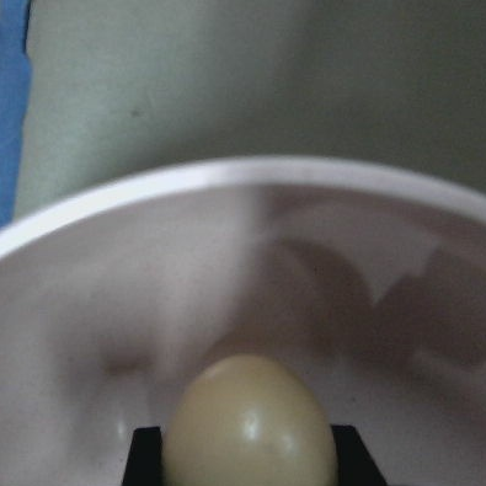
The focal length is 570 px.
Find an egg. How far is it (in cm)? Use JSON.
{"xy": [249, 446], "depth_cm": 11.9}
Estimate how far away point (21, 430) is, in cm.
13.5
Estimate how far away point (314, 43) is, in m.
0.134
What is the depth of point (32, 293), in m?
0.106
